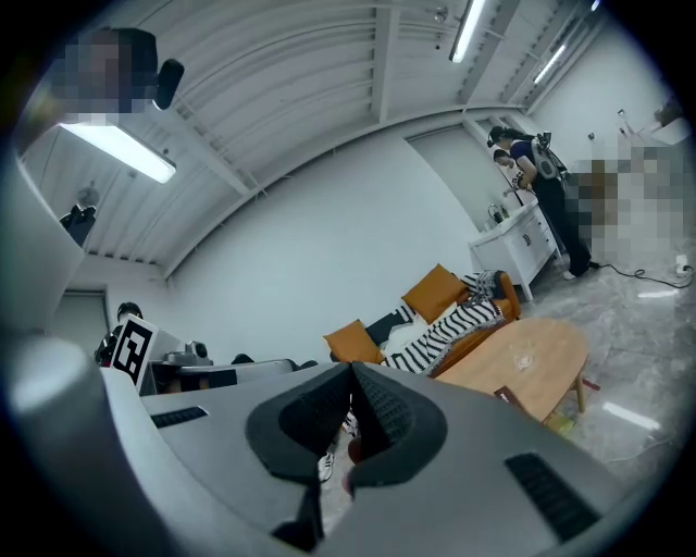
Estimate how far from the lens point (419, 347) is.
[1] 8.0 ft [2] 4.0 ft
2
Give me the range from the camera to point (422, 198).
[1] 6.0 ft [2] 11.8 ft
1
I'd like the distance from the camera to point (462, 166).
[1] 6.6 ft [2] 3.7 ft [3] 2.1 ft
1
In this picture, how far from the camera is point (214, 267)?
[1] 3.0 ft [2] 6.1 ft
2
